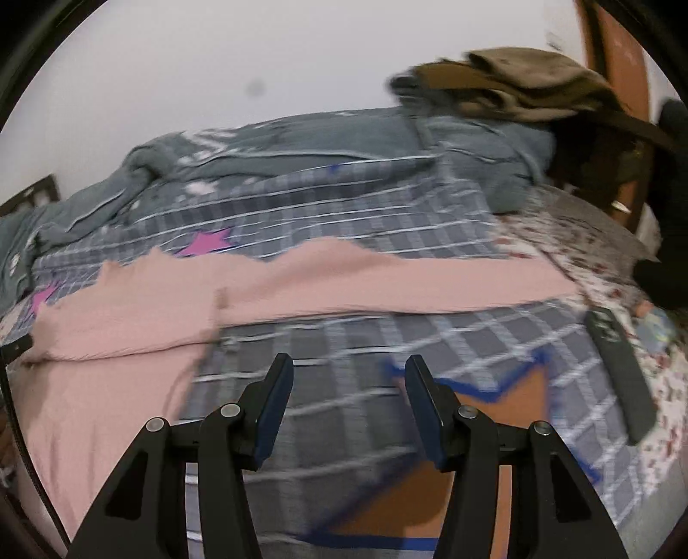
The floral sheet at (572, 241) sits 35.0cm from the camera.
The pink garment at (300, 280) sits 24.0cm from the camera.
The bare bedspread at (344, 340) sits 19.4cm from the camera.
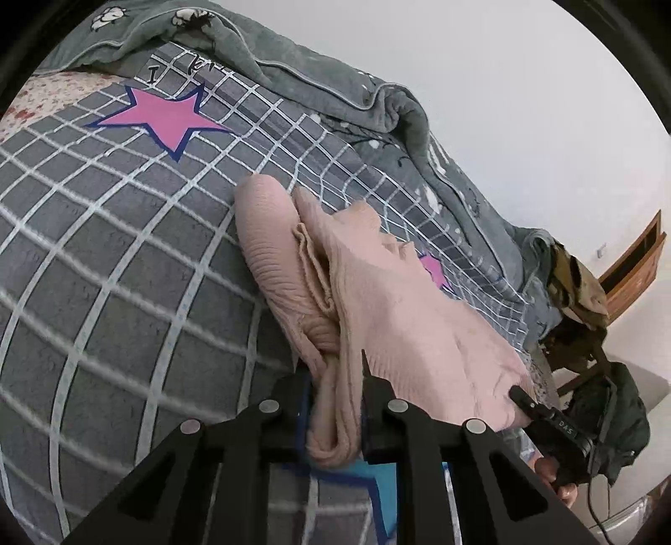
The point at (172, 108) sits 20.1cm from the camera.
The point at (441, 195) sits 47.5cm from the camera.
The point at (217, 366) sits 11.3cm from the camera.
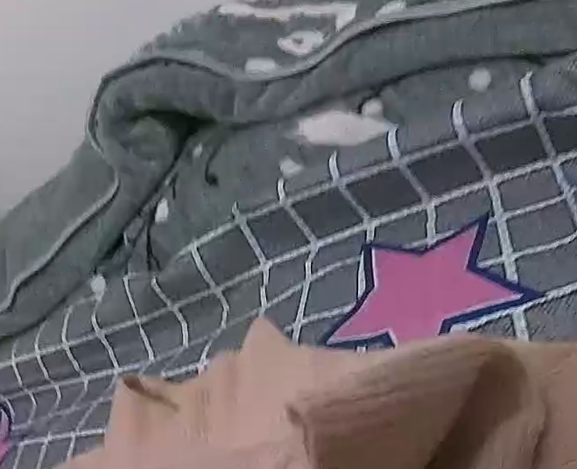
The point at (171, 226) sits 43.0cm from the camera.
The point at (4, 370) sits 49.3cm from the camera.
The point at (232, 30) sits 49.3cm from the camera.
